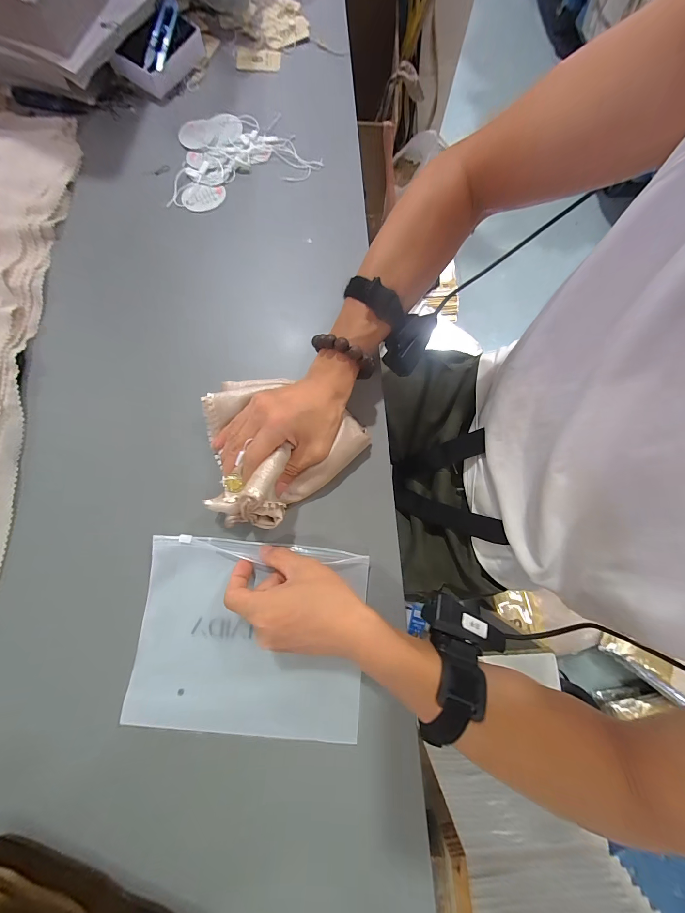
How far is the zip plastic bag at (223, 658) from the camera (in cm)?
31.5
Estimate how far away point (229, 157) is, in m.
0.42
